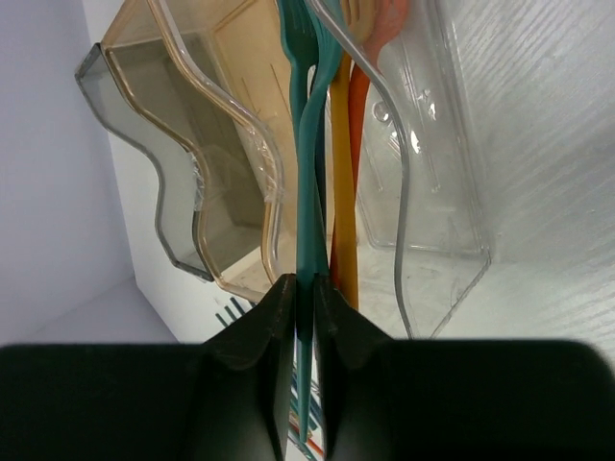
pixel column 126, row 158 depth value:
0.50m
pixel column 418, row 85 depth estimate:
0.15m
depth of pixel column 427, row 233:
0.19m
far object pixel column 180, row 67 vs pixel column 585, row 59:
pixel column 180, row 67
